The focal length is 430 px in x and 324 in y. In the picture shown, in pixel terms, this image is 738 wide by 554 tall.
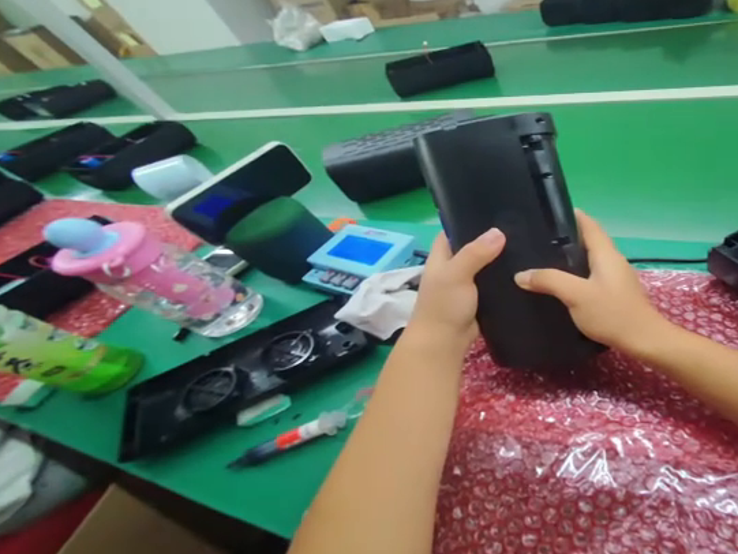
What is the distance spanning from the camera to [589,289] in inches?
9.14

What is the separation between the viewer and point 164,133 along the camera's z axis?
1.103 m

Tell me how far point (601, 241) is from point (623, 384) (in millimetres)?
150

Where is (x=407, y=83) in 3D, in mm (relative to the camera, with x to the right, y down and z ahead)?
(76, -545, 908)

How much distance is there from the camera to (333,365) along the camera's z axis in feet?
1.455

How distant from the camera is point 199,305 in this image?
518 mm

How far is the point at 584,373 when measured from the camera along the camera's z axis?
1.040ft

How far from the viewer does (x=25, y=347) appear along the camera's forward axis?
52.7cm

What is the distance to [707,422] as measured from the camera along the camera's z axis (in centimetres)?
24.9

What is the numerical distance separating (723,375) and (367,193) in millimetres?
528

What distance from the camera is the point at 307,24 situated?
1541mm

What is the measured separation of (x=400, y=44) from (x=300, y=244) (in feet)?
4.423

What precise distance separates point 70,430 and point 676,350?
1.971ft

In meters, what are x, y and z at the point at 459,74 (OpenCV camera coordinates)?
(0.182, -0.571, 0.874)

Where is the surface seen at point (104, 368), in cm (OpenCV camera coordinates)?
(-24.9, 12.1, 56.3)

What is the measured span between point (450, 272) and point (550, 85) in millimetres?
1212

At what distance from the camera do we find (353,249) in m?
0.508
